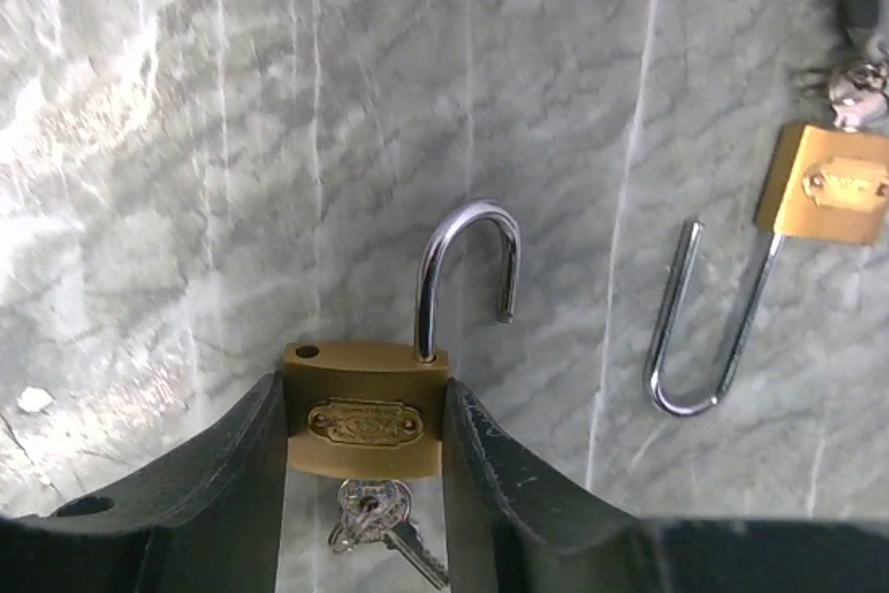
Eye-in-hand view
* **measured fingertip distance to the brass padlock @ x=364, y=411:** 0.9 centimetres.
